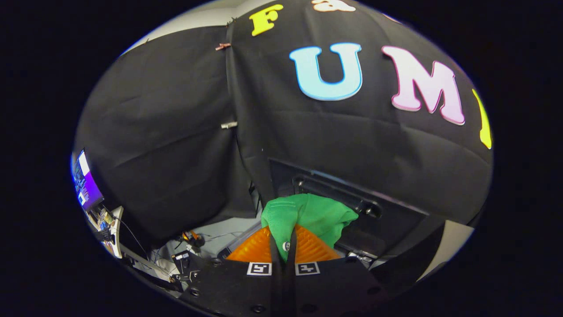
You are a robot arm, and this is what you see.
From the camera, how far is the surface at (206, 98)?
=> about 28.2 in
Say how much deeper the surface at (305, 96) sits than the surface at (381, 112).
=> about 6.6 in
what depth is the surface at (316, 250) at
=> about 3.2 in
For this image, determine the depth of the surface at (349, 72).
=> about 16.4 in
